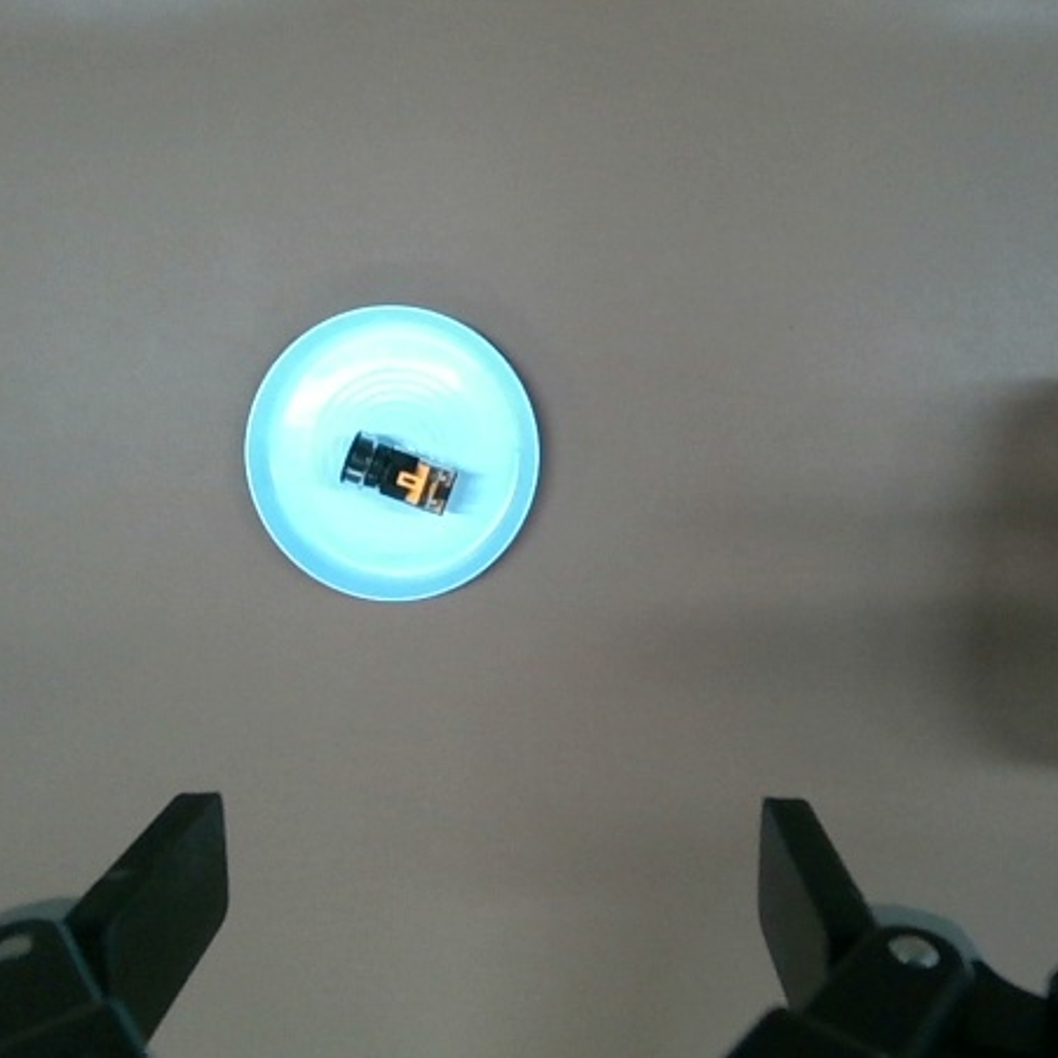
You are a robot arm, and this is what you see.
[request] For my lab report, what is the width of the light blue plate (meters)? A rough figure will do.
[reply] 0.18
